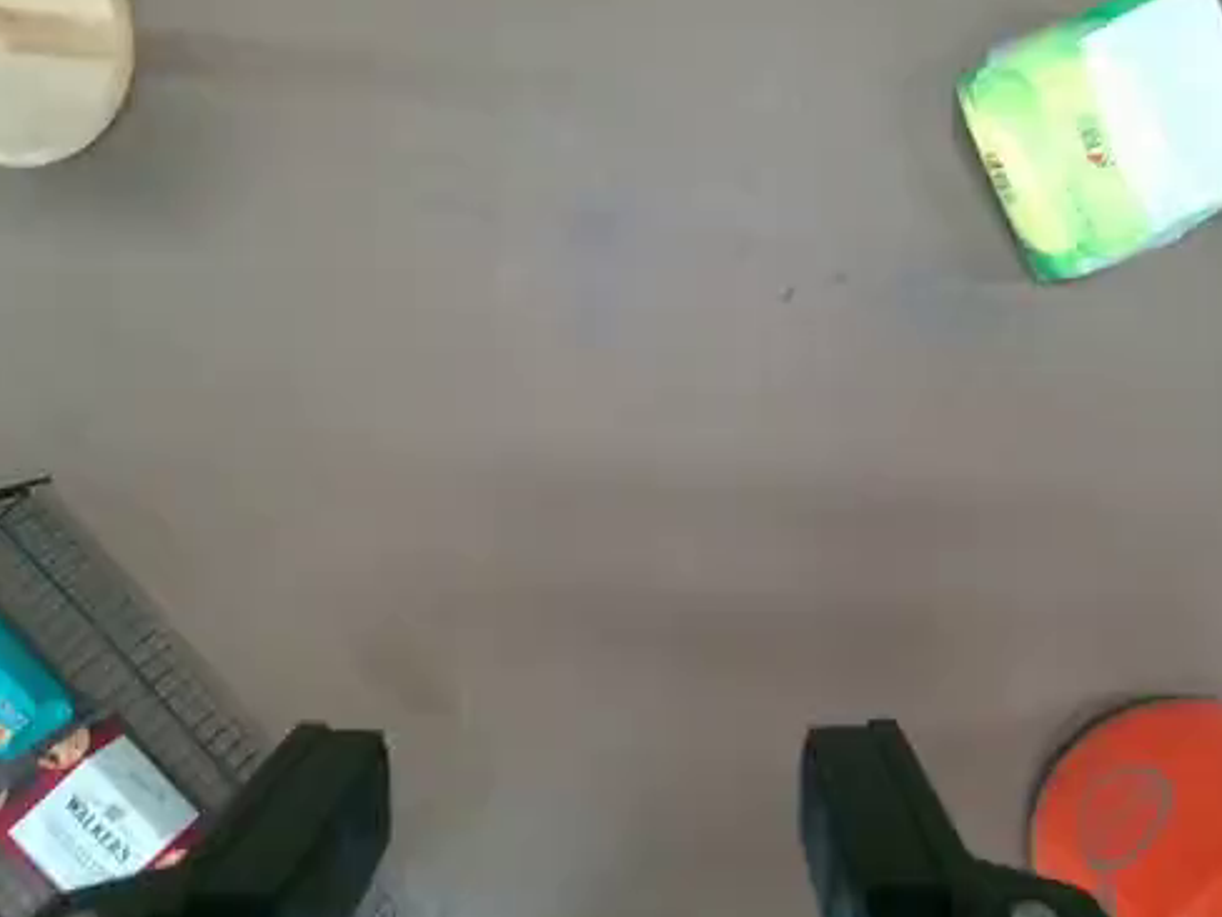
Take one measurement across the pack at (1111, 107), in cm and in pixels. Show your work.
Real size: about 12.7 cm
Edges: (1072, 19), (1170, 238)
Size in the image = sqrt((1170 - 1072)^2 + (238 - 19)^2) = 240 px
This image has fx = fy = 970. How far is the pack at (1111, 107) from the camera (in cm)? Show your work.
Distance = focal length * real size / size in the image = 970 * 12.7 / 240 = 51.3 cm
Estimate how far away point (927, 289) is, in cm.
58.5
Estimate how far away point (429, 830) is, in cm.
64.6
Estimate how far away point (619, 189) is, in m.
0.587
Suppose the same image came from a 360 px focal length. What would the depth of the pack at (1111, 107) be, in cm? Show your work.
Distance = focal length * real size / size in the image = 360 * 12.7 / 240 = 19.1 cm
